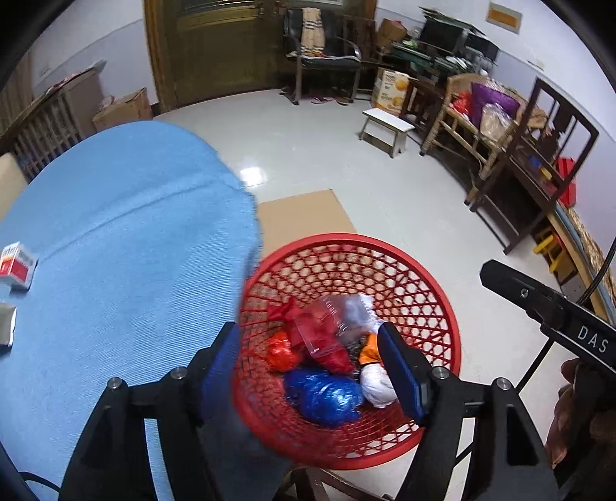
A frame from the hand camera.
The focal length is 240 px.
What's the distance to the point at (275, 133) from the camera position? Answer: 141.6 cm
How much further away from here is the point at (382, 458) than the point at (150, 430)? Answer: 3.6 cm
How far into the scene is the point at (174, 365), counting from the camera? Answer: 13.5 cm
